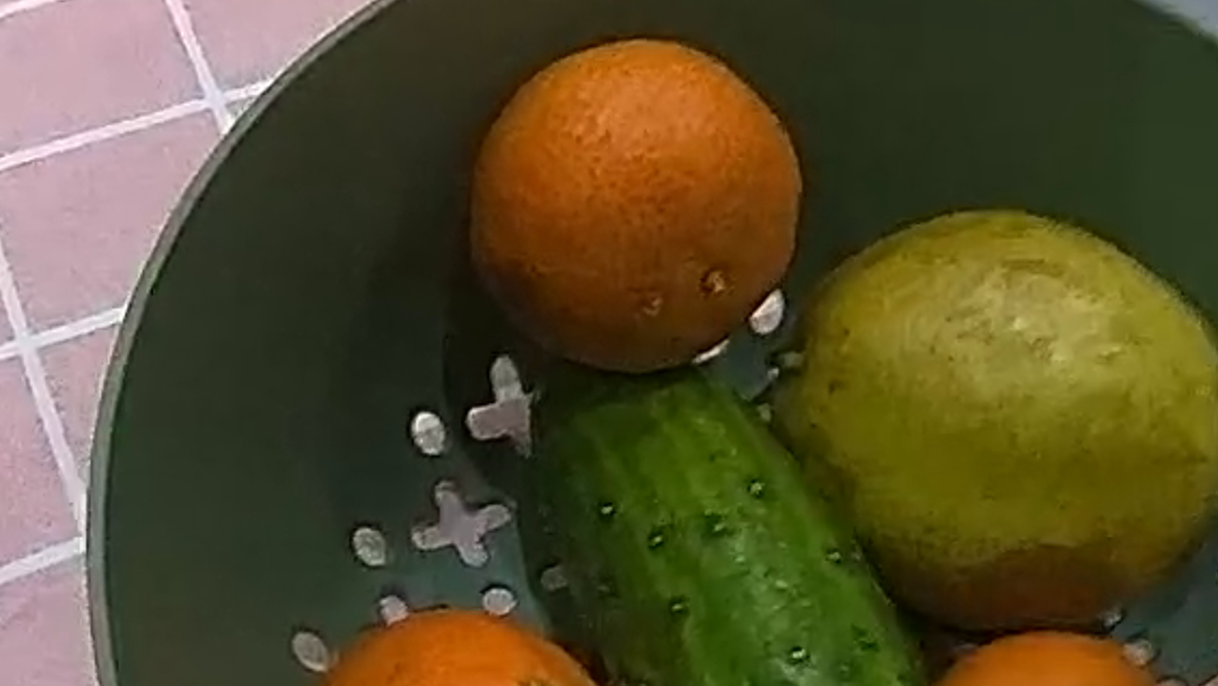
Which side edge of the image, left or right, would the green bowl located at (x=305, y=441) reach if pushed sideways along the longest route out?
right
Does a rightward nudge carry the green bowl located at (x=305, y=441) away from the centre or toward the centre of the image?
toward the centre
